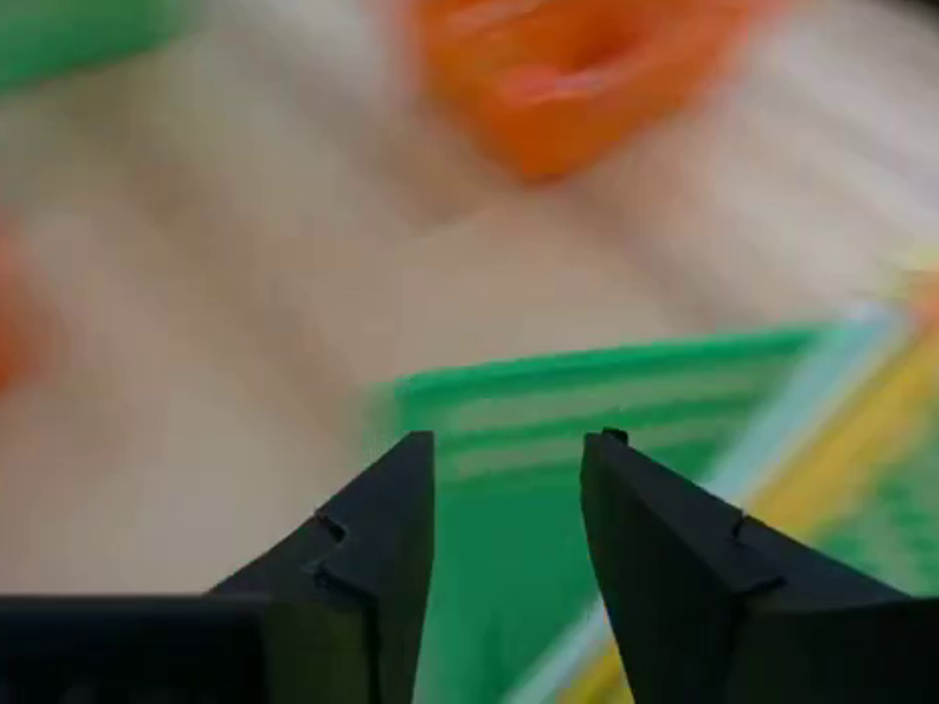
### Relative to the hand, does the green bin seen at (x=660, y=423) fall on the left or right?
Right.

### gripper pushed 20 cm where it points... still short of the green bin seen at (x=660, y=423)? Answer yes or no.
No.

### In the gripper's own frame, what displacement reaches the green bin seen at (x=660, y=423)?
5.1 cm right / 3.6 cm down / 8.1 cm forward.

